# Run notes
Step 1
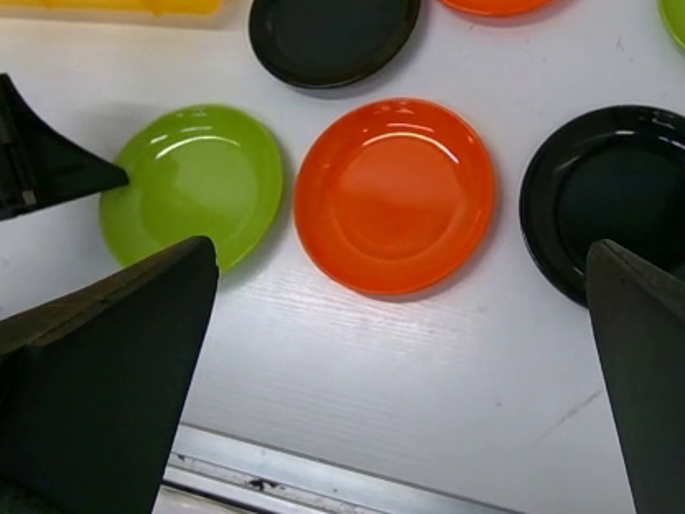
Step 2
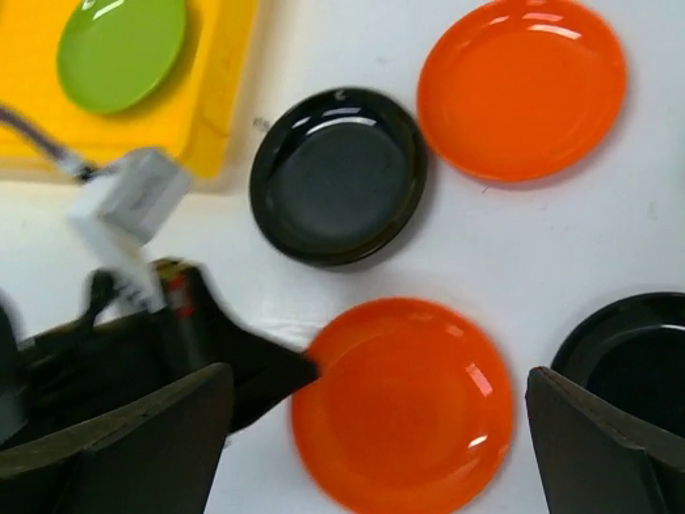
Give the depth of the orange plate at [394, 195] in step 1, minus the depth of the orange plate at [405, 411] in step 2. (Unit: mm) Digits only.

116

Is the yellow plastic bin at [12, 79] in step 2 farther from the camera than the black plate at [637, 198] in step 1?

yes

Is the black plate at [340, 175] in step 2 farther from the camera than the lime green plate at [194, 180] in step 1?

no

